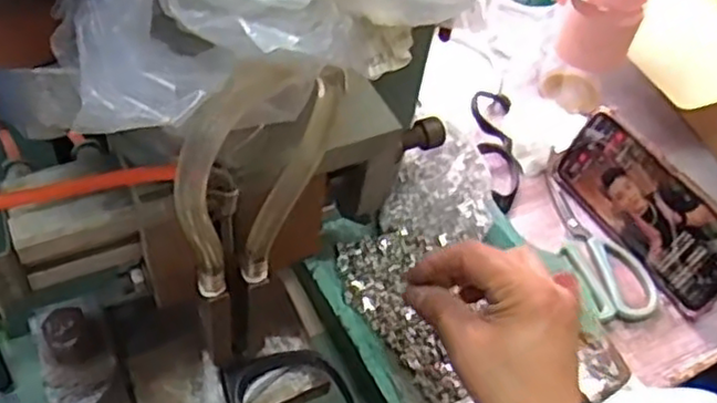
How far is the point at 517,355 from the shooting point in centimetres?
35.3

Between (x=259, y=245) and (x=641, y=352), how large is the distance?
409 millimetres

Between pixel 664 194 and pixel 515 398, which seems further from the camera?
pixel 664 194

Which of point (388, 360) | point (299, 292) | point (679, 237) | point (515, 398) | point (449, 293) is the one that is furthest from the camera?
point (679, 237)

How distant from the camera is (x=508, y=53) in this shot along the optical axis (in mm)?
756

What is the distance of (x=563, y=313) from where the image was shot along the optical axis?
364 mm

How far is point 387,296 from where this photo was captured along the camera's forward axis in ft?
1.544

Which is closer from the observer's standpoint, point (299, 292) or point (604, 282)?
point (299, 292)

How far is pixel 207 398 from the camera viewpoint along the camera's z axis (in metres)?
0.295

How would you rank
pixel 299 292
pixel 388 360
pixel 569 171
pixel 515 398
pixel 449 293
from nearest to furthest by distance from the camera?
pixel 515 398
pixel 449 293
pixel 388 360
pixel 299 292
pixel 569 171

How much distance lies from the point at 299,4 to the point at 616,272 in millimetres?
513

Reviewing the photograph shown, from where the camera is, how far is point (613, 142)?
0.603 m

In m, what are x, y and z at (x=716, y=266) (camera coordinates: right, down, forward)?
(0.265, 0.048, 0.551)

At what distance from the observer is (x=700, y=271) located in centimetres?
56.2

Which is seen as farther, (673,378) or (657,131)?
(657,131)

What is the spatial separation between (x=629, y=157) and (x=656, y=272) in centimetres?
9.4

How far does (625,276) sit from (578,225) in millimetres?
56

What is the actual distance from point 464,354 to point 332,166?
160 millimetres

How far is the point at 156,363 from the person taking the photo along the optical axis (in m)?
0.302

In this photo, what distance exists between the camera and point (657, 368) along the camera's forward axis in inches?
21.35

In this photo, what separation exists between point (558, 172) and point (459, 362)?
1.074ft

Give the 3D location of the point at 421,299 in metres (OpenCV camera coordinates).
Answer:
(0.034, 0.054, 0.399)

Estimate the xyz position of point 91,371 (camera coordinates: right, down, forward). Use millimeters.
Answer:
(-109, 70, 289)
